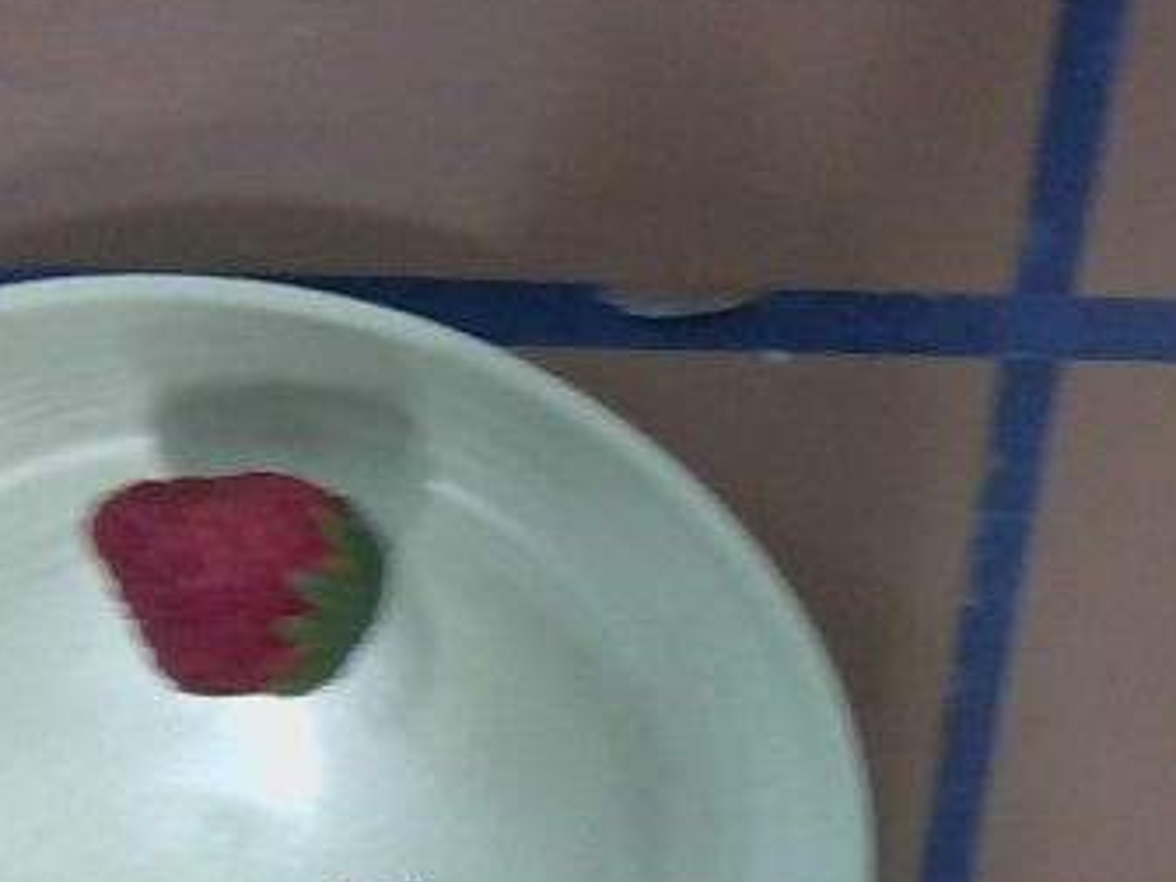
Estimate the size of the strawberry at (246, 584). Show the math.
Real size: about 3.5 cm
Edges: (117, 584), (379, 584)
Size in pixels = 379 - 117 = 262 px
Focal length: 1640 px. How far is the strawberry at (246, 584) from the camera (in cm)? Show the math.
Depth = focal length * real size / size in pixels = 1640 * 3.5 / 262 = 21.9 cm
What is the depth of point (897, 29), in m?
0.22
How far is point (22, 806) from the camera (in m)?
0.25
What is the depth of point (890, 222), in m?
0.23
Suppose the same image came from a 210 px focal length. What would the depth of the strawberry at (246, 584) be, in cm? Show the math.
Depth = focal length * real size / size in pixels = 210 * 3.5 / 262 = 2.8 cm
